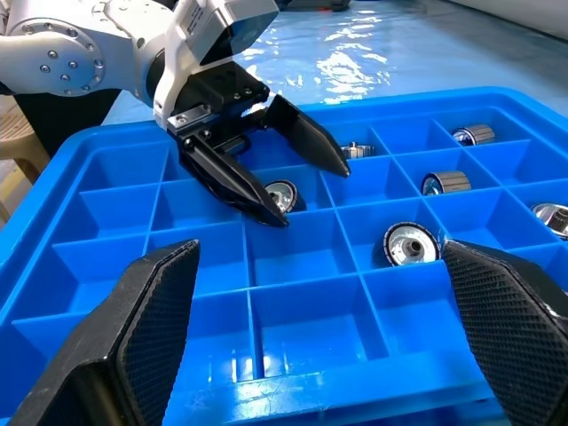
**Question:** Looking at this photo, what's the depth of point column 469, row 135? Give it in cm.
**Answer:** 25.6 centimetres from the camera.

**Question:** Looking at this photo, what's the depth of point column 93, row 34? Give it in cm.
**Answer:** 21.5 centimetres from the camera.

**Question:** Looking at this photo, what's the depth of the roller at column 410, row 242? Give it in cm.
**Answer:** 19.8 centimetres from the camera.

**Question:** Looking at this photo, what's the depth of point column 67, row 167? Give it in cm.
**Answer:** 21.9 centimetres from the camera.

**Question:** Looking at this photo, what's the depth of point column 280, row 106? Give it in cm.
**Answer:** 23.3 centimetres from the camera.

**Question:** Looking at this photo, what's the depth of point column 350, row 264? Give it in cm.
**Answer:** 18.6 centimetres from the camera.

